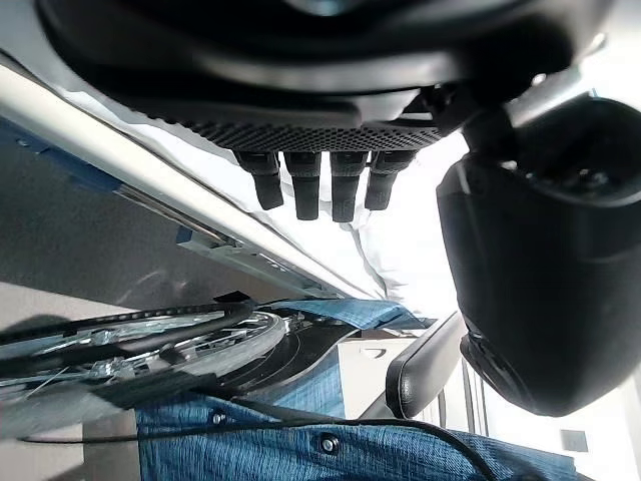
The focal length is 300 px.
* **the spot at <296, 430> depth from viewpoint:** 22.8 cm
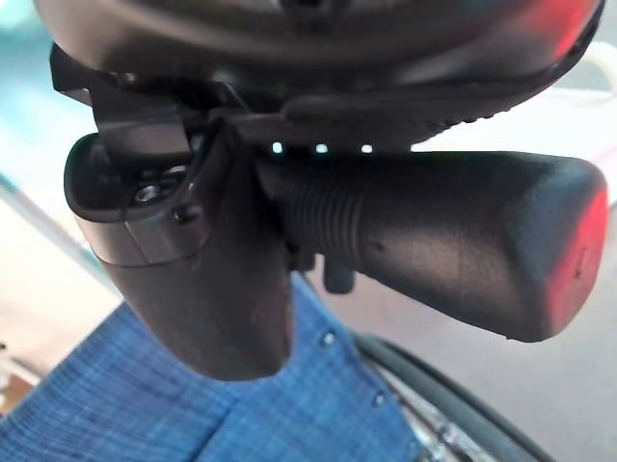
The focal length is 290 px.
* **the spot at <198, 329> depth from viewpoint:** 7.0 cm
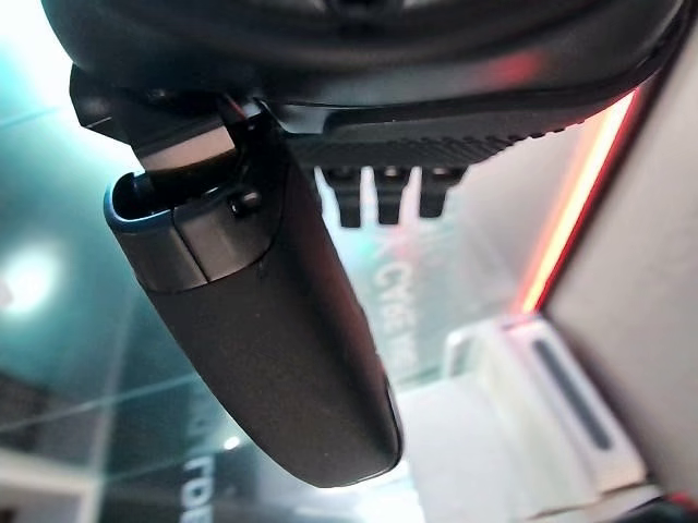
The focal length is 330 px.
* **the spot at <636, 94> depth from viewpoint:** 72.6 cm
